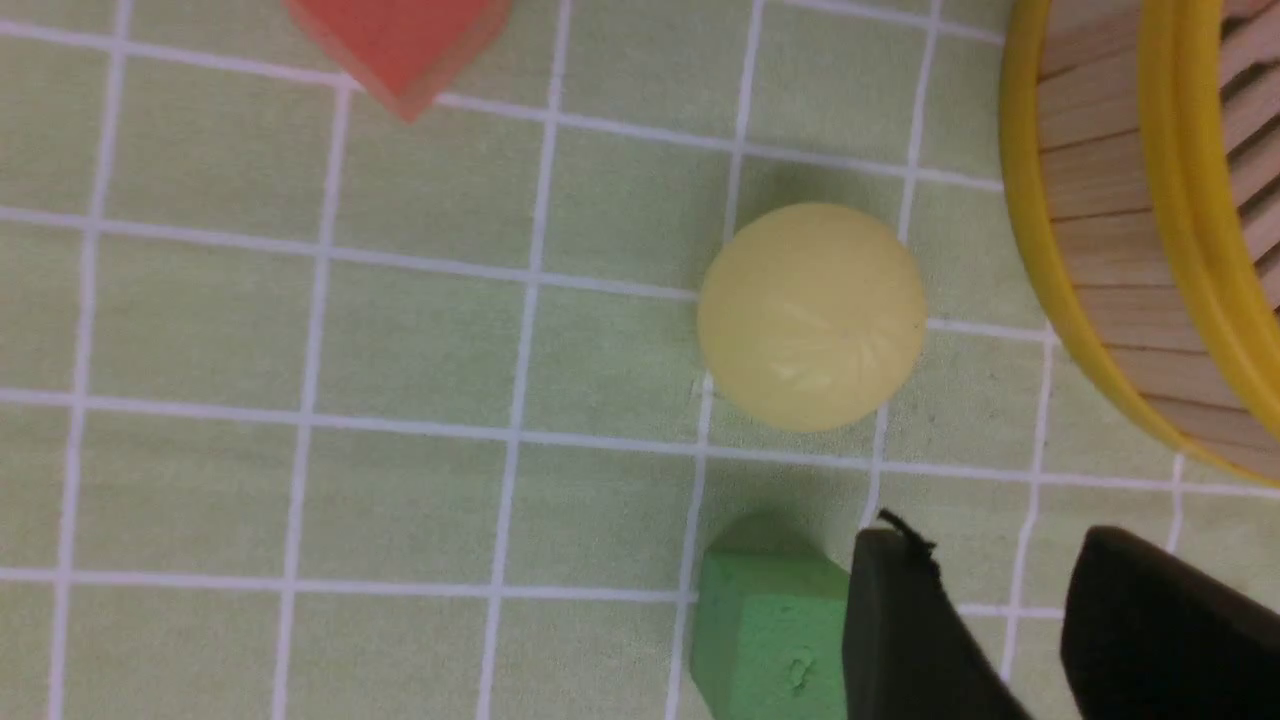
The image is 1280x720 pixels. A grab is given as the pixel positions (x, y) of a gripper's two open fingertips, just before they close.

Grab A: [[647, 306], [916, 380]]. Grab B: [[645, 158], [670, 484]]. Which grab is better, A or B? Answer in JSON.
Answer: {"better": "A", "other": "slips"}

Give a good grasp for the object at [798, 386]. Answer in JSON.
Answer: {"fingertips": [[786, 465], [800, 165]]}

